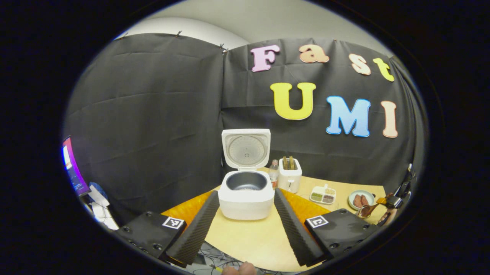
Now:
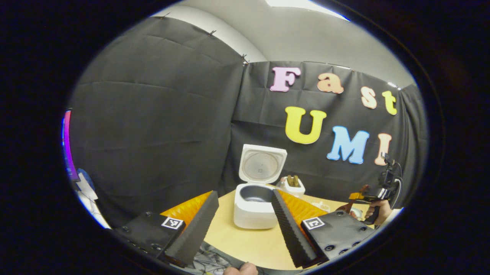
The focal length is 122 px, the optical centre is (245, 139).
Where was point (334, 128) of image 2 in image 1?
[329, 99]
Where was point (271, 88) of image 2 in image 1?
[253, 69]
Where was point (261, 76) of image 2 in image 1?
[241, 60]
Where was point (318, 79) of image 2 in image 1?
[299, 51]
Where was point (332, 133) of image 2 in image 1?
[327, 105]
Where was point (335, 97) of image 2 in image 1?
[322, 66]
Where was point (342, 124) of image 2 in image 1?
[336, 94]
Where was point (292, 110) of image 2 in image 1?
[278, 86]
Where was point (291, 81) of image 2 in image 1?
[271, 59]
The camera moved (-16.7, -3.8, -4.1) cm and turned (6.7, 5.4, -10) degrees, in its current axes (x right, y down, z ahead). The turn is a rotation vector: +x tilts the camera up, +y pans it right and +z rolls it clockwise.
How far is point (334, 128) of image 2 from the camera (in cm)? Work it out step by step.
In image 1: (329, 99)
Lens distortion: too large to triangulate
Depth by eye: about 82.7 cm
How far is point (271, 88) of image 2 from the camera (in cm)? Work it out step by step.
In image 1: (253, 69)
Lens distortion: too large to triangulate
Depth by eye: about 113.4 cm
